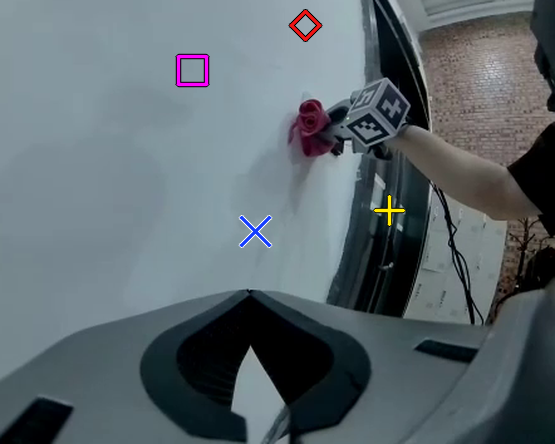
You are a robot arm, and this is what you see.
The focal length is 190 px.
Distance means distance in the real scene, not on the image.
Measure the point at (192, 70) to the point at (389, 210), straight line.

58.1 inches

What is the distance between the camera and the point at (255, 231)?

13.4 inches

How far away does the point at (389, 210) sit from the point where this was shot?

52.2 inches

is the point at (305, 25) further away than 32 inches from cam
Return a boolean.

false

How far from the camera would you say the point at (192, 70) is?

8.1 inches

